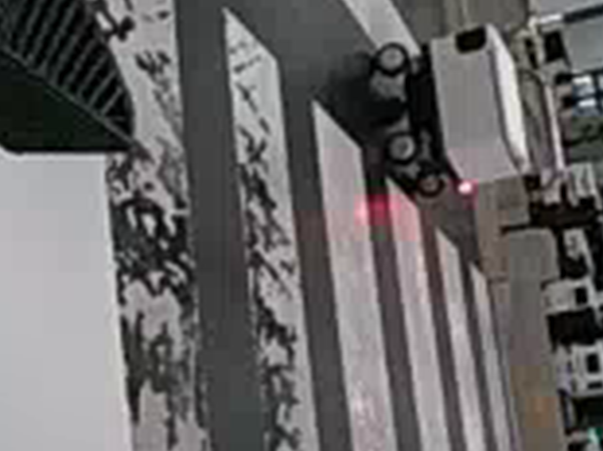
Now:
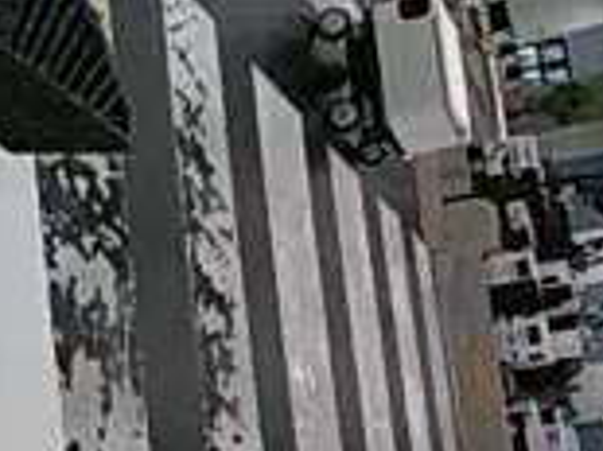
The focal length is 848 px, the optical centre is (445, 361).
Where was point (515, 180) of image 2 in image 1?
[572, 209]
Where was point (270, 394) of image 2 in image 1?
[330, 425]
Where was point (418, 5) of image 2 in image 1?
[475, 39]
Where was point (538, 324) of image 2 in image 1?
[597, 352]
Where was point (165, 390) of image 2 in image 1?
[228, 422]
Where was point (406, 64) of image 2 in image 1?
[463, 96]
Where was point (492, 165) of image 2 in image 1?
[549, 194]
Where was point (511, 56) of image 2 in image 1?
[567, 85]
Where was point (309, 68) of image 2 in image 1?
[369, 103]
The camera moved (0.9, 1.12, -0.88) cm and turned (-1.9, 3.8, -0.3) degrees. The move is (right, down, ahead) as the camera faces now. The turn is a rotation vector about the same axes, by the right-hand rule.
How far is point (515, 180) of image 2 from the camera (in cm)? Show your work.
Same point in image 1: (572, 209)
Lens distortion: small
With the camera's turn undone = (572, 209) rotated by (1.9, -3.8, 0.3) degrees = (516, 182)
Parallax in y = 182 - 180 = 2 px, too small to triangulate
Depth by eye ≈ 899.9 cm
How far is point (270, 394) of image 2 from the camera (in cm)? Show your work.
Same point in image 1: (330, 425)
Lens distortion: small
With the camera's turn undone = (330, 425) rotated by (1.9, -3.8, 0.3) degrees = (272, 397)
Parallax in y = 397 - 394 = 3 px, too small to triangulate
Depth by eye ≈ 310.3 cm
